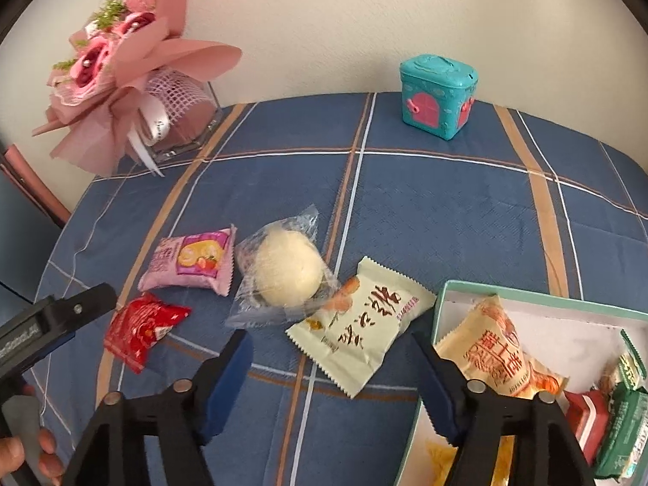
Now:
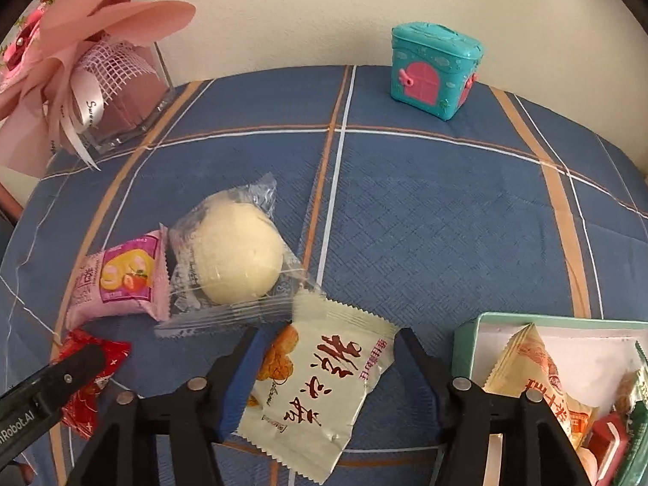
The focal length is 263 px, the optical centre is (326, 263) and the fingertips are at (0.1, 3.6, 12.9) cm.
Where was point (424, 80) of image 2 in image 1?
[427, 107]
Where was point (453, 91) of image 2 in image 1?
[451, 115]
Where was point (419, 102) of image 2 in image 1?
[425, 125]
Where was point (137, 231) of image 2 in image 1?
[202, 227]
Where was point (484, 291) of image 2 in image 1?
[462, 271]
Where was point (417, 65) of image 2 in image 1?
[420, 95]
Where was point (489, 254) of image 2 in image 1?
[469, 244]
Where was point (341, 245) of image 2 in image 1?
[356, 236]
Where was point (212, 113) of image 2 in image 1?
[257, 134]
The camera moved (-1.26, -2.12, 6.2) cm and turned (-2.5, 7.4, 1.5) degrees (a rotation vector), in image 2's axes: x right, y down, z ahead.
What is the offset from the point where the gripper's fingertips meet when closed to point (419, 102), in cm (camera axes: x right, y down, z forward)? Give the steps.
Same point in image 1: (425, 125)
Lens distortion: noticeable, but triangulation still works here
Corrected for the turn = (425, 125) rotated by (2.5, -7.4, -1.5) degrees = (386, 114)
Disparity in x = 386 − 419 = -33 px
Pixels from centre = 386 − 326 = 60 px
Depth = (focal length × move right − pixels from centre × move ahead) ÷ disparity = (263 × (-1.26) − 60 × 6.2) ÷ (-33) = (-331.38 − 372) ÷ (-33) = -703.38 ÷ (-33) = 21.3 cm
Right of the camera ≈ 9.2 cm
Down from the camera ≈ -15.9 cm
From the fingertips = (right, down, depth) − fingertips = (9.2, -15.9, 21.3) − (0.1, 3.6, 12.9) = (9.1, -19.5, 8.4) cm
Would closing now pinch that exact spot? no
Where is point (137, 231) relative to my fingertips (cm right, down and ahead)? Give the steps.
Same point in image 1: (202, 227)
Lens distortion: too large to triangulate
Depth by eye ≈ 17.3 cm
Right of the camera ≈ -15.4 cm
Down from the camera ≈ -2.6 cm
From the fingertips = (right, down, depth) − fingertips = (-15.4, -2.6, 17.3) − (0.1, 3.6, 12.9) = (-15.5, -6.2, 4.4) cm
Would closing now pinch that exact spot? no
